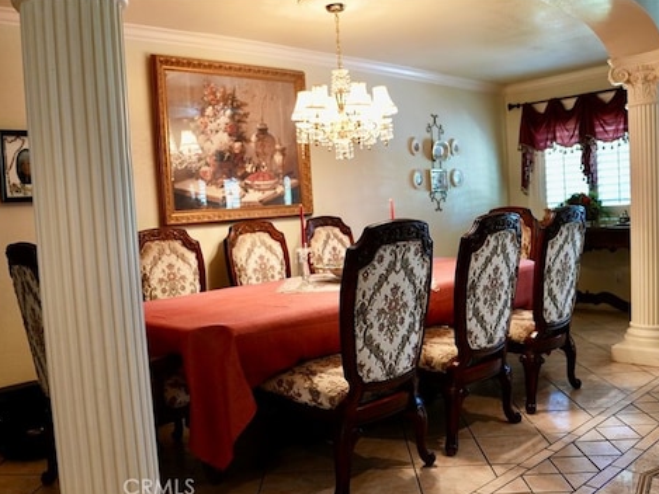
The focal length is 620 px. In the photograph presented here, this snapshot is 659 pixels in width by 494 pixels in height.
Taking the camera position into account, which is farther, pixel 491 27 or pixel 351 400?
pixel 491 27

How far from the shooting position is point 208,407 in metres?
2.34

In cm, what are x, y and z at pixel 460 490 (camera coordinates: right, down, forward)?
(50, 94, 243)

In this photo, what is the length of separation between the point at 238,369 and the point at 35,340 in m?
0.82

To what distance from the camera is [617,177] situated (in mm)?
6027

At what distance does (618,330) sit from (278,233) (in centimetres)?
293

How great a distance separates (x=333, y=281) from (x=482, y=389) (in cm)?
115

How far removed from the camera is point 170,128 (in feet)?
13.4

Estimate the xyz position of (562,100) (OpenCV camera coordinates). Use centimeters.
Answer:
(228, -144, 624)

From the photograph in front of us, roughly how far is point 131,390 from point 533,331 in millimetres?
2379

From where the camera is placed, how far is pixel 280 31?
421 cm

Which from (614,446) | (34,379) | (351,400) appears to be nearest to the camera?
(351,400)

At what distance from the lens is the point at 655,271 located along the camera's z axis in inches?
161

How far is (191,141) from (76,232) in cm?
293

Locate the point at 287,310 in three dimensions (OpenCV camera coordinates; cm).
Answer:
(-18, 27, 264)

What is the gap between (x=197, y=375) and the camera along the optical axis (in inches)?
91.9

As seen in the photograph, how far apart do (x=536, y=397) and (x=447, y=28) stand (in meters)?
2.53

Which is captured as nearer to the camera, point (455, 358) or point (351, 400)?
point (351, 400)

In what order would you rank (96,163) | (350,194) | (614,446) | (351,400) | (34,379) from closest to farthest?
1. (96,163)
2. (351,400)
3. (614,446)
4. (34,379)
5. (350,194)

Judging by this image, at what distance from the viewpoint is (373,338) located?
2333 millimetres

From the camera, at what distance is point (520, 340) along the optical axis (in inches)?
129

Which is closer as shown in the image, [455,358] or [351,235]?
[455,358]

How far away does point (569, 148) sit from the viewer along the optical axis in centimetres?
632
